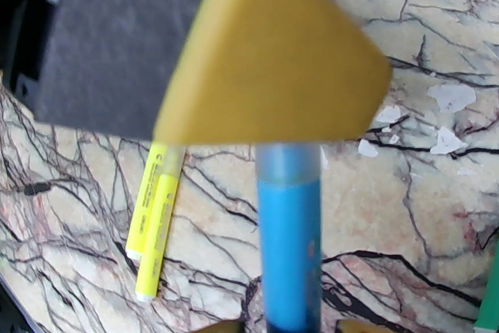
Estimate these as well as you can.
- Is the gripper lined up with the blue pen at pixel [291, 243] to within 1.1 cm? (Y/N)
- N
